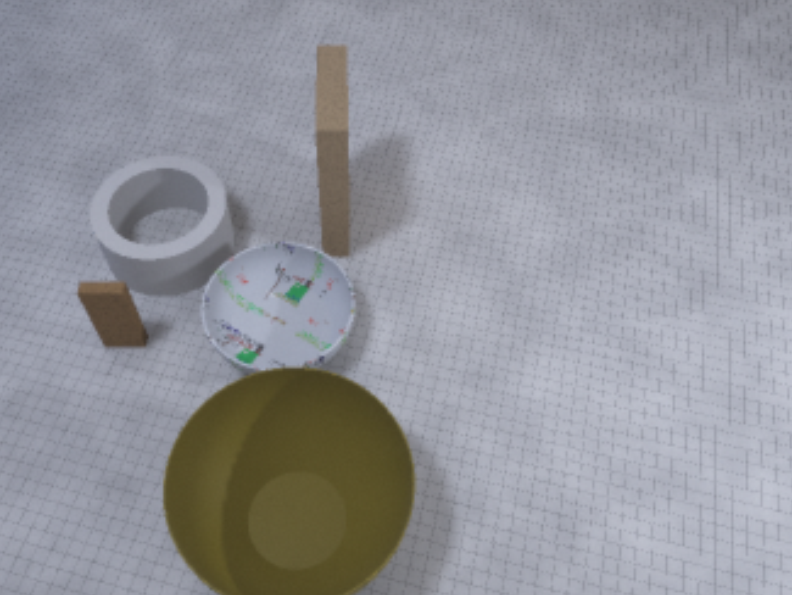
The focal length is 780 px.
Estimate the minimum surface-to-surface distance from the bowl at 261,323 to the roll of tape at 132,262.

2.0 cm

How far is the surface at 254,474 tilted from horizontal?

42°

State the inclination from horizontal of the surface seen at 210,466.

59°

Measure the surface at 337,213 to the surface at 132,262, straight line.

15.3 cm

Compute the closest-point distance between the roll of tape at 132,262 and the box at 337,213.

7.2 cm

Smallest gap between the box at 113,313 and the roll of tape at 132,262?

3.6 cm

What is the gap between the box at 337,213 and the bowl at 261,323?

2.0 cm

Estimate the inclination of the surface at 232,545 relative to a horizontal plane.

45°

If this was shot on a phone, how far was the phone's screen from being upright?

56°

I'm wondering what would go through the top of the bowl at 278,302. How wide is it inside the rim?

10.4 cm

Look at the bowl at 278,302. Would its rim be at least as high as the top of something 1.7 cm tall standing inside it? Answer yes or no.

yes

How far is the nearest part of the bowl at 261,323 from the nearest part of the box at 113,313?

4.5 cm

